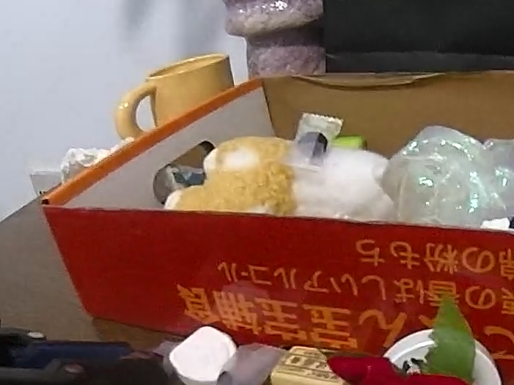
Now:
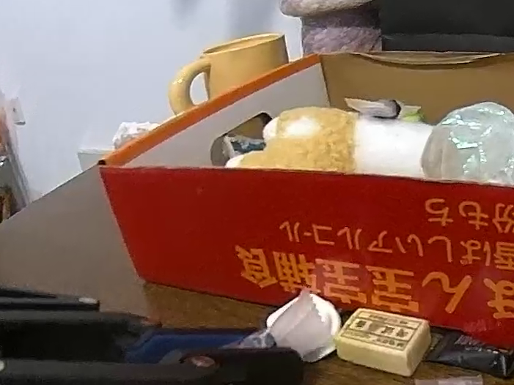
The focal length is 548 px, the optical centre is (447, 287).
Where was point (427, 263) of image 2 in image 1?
[363, 302]
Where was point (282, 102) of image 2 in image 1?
[224, 128]
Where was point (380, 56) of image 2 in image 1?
[322, 79]
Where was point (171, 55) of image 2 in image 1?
[119, 76]
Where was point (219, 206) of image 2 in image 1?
[159, 246]
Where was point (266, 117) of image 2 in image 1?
[208, 146]
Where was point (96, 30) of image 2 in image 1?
[46, 50]
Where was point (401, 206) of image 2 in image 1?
[333, 246]
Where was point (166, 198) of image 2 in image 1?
[107, 238]
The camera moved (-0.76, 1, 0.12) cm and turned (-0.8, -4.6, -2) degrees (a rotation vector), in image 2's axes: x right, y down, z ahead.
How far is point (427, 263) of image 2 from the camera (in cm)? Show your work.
In image 1: (363, 302)
Lens distortion: small
Without the rotation = (363, 302) rotated by (0.8, 4.6, 2) degrees = (407, 292)
Disparity in y = 292 - 263 = 29 px
Pixels from centre = 292 - 287 = 5 px
Depth = (focal length * move down - pixels from centre * move ahead) / disparity = (548 * 1 - 5 * 0.12) / 29 = (548 - 0.6) / 29 = 547.4 / 29 = 18.9 cm
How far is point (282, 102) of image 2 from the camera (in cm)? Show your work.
In image 1: (224, 128)
Lens distortion: too large to triangulate
Depth by eye ≈ 36.3 cm
